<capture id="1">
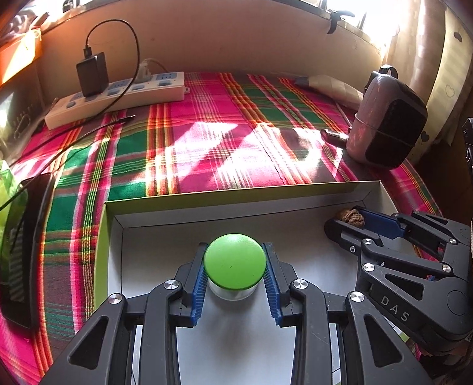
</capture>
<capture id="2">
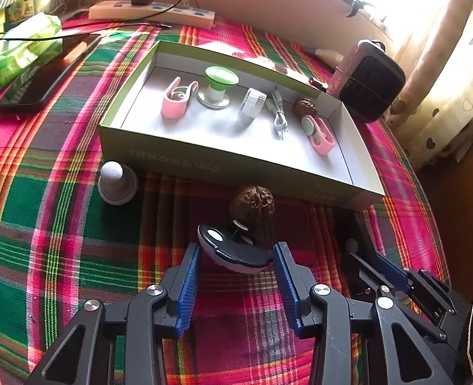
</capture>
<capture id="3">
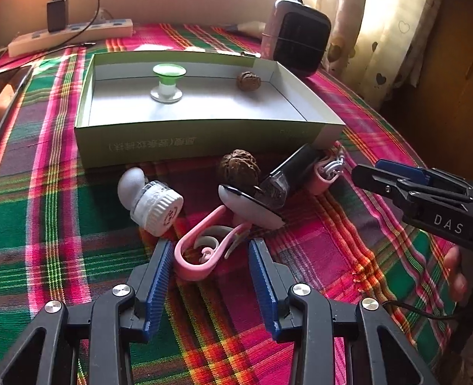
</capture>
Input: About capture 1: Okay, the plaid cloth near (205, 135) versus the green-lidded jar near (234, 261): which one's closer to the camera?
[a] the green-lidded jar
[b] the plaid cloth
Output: [a]
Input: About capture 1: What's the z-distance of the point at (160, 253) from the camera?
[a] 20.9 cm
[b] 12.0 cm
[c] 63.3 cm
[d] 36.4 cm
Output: [b]
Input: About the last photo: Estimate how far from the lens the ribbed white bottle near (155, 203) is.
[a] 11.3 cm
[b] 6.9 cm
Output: [a]
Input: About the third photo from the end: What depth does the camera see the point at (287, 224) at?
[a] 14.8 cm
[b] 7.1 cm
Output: [a]
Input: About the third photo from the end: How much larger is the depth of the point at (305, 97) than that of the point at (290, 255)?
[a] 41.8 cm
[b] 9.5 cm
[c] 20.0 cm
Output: [c]
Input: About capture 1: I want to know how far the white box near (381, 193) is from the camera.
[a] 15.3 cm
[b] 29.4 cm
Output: [a]
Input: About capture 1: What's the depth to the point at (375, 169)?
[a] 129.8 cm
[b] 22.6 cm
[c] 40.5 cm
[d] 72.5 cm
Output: [b]
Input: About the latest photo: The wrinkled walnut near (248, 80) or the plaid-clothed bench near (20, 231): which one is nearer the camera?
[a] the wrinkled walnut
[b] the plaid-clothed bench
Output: [b]
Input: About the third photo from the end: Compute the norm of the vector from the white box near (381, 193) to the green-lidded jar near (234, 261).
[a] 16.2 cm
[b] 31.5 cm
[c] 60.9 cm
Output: [a]
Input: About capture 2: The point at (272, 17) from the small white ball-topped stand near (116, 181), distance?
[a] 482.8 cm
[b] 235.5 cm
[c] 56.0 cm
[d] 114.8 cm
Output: [c]
